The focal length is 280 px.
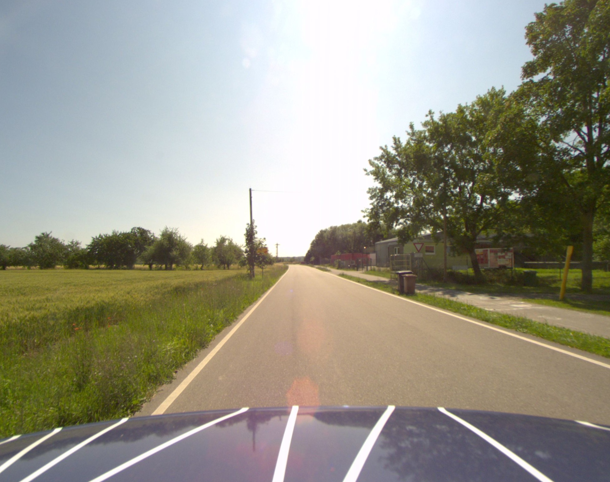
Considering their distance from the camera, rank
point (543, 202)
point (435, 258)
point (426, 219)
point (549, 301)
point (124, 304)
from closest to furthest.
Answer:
point (124, 304)
point (549, 301)
point (543, 202)
point (426, 219)
point (435, 258)

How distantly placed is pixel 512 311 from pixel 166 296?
450 inches

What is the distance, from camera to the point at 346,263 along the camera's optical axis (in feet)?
170

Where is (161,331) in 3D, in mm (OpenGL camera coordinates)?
(-2744, -1717, -5194)

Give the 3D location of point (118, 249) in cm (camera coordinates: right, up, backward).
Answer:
(-3609, -169, -5354)

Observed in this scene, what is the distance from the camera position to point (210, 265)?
62.6 meters

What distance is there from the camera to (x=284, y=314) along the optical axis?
29.0 ft

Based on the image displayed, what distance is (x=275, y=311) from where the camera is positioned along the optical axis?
9.63 meters

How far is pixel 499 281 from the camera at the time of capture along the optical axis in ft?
68.2

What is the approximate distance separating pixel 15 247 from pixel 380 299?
236 ft

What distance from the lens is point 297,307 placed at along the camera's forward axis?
34.0ft

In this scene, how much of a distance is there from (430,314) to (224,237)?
61.8 meters

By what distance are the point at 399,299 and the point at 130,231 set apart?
70.6 m

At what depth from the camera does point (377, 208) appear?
24.1m

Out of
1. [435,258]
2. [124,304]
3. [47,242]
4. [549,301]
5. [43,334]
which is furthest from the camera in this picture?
[47,242]

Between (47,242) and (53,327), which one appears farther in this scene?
(47,242)

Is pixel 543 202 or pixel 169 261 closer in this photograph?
pixel 543 202

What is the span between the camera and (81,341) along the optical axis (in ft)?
16.5

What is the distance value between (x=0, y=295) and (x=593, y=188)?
930 inches

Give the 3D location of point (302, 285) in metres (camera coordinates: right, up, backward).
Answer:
(-0.20, -3.16, -19.73)

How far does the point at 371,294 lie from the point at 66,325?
455 inches

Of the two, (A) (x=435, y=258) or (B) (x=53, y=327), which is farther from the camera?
(A) (x=435, y=258)

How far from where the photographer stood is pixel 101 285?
1688cm
